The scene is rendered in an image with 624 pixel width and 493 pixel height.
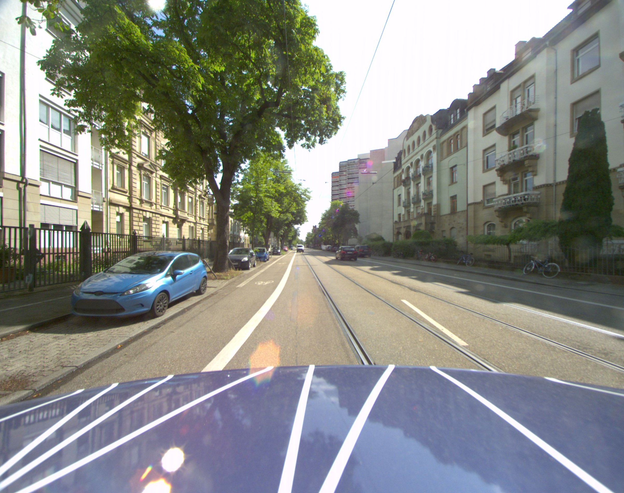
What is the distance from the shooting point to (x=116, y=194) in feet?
59.6

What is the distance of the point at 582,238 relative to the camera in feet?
33.8

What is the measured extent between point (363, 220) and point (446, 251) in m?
49.2

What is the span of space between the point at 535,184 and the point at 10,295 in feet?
92.1

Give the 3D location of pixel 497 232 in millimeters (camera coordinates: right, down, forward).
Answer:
(16892, -1292, 21367)

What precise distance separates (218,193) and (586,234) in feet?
54.3

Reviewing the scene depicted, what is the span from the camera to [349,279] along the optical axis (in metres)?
11.2

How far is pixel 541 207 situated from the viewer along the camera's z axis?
1714 centimetres

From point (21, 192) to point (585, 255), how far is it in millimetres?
26966

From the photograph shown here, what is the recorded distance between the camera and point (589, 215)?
1009 centimetres

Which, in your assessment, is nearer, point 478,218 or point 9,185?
point 9,185

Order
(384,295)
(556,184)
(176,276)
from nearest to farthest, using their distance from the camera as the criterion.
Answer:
(176,276), (384,295), (556,184)

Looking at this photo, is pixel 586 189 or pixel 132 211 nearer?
pixel 586 189

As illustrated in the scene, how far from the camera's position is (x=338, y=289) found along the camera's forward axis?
28.6ft

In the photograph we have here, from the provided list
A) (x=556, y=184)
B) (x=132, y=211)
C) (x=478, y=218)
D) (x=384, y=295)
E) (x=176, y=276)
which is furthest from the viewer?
(x=478, y=218)

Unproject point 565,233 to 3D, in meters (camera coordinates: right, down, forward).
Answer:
(11.75, -0.59, 10.91)

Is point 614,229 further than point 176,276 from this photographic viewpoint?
Yes

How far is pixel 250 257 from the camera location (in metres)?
16.0

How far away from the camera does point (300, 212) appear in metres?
54.6

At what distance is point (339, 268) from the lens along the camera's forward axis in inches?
649

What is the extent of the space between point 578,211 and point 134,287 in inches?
659

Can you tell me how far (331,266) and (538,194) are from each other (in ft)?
52.6

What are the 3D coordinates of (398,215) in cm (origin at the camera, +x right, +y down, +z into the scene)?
(1572, -560, 4295)
